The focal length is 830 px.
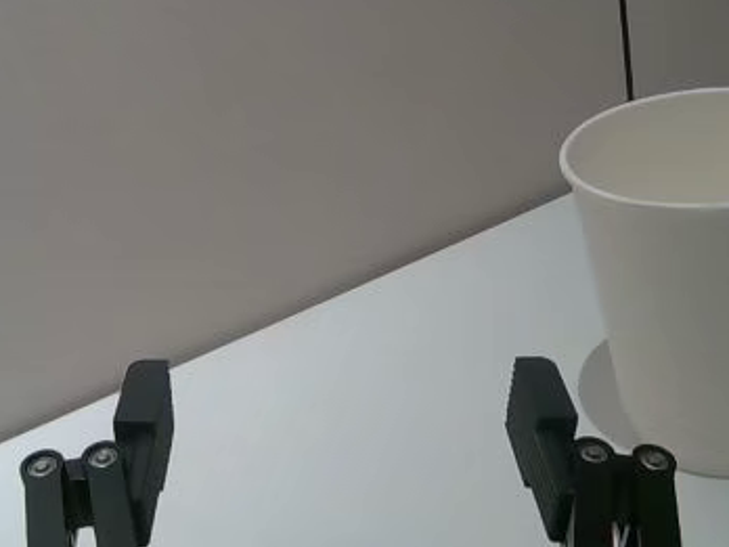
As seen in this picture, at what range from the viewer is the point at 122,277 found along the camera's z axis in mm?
395

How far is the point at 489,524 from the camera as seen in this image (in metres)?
0.30

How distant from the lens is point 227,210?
0.41 meters

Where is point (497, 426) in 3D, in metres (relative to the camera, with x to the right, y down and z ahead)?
(0.053, 0.061, 0.339)

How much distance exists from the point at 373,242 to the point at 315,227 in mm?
38

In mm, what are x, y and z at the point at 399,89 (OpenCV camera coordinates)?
(18, -96, 424)

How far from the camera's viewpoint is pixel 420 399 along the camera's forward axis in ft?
1.19

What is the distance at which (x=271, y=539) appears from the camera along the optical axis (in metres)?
0.31

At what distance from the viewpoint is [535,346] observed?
0.38 m

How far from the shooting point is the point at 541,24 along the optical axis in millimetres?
448

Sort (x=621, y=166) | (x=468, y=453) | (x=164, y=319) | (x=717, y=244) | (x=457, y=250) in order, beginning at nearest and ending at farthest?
1. (x=717, y=244)
2. (x=621, y=166)
3. (x=468, y=453)
4. (x=164, y=319)
5. (x=457, y=250)

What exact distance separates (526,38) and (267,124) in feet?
0.51

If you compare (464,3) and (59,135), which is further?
(464,3)

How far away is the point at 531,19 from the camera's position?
445 mm

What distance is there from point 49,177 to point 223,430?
13.8cm

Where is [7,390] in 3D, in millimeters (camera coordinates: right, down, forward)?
(-172, 56, 390)

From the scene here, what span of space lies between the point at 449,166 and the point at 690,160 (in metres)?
0.17

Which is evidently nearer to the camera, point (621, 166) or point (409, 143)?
point (621, 166)

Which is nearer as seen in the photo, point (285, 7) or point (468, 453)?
point (468, 453)

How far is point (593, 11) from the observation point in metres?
0.46

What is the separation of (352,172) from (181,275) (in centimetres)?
10.3

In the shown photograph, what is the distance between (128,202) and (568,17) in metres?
0.26

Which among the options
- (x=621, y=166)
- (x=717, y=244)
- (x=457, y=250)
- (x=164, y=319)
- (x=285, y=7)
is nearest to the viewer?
(x=717, y=244)
